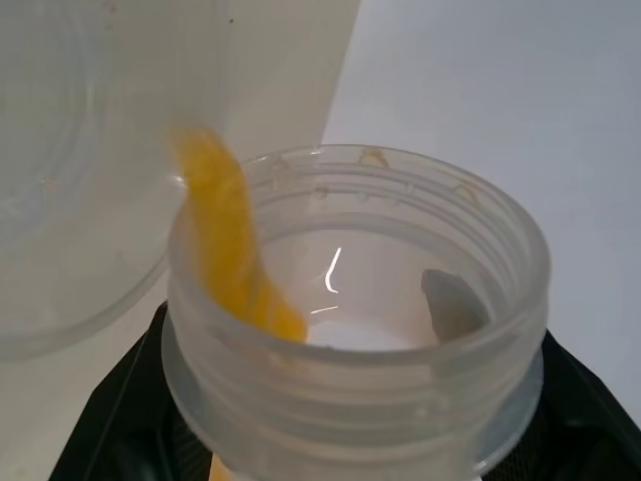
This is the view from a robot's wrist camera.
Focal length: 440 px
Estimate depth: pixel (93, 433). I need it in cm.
About 5.9 cm from the camera.
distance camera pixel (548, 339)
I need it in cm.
It's 7.5 cm away.
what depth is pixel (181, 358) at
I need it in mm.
Pixel (181, 358) sits about 68 mm away.
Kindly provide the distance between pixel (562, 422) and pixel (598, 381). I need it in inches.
I get 0.5 in.
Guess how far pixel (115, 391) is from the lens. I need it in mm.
63 mm from the camera.
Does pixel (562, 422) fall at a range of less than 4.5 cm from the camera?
no
